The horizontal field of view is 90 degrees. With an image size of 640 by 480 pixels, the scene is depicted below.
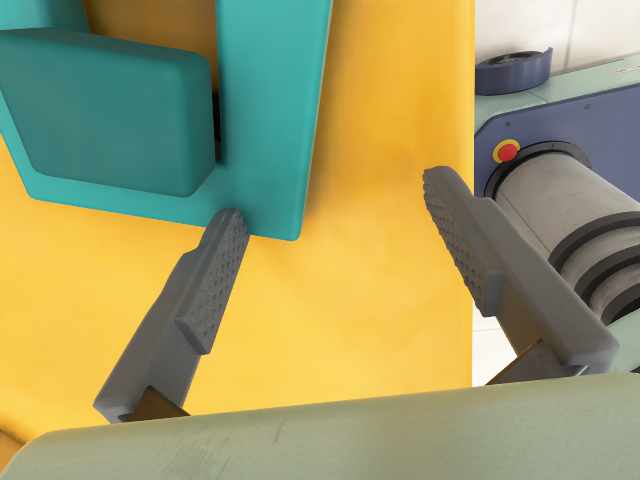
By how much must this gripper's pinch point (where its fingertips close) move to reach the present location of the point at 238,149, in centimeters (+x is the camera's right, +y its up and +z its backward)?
(-3.4, 1.8, 1.5)

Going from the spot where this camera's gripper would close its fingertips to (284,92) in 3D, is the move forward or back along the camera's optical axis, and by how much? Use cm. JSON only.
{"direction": "back", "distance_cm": 2.8}

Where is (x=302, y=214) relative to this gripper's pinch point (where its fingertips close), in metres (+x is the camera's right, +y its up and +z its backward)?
(-0.012, -0.005, -0.002)

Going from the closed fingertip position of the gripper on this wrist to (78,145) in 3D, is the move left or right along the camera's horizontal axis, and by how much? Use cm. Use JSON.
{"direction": "left", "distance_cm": 7.5}

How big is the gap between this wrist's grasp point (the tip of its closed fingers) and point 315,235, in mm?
34

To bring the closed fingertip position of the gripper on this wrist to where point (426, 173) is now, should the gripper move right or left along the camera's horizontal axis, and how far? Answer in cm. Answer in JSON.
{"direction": "right", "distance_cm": 3.5}

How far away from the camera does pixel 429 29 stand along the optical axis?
111mm

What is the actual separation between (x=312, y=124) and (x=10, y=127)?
0.113 m

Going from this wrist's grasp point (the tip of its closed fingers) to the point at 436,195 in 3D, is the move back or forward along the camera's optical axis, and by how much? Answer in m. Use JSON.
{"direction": "back", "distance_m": 0.026}

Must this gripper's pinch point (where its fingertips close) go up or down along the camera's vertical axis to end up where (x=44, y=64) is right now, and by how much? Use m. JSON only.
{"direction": "up", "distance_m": 0.029}

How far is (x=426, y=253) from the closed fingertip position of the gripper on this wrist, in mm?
64

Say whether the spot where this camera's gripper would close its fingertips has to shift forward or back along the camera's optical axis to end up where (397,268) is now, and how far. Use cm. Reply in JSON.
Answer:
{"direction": "forward", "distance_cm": 3.9}

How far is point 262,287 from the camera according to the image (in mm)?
190

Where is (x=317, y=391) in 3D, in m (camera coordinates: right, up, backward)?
(-0.002, -0.118, -0.251)

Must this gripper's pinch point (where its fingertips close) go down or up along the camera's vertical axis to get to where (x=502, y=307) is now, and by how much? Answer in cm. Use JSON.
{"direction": "down", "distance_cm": 3.1}

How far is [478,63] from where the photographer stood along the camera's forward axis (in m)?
0.750

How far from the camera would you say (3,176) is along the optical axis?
0.160 metres

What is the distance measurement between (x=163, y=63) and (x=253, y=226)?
0.228 ft

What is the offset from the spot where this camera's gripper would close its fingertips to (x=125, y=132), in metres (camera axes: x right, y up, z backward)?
(-0.059, 0.015, 0.043)

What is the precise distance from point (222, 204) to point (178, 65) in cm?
5.8
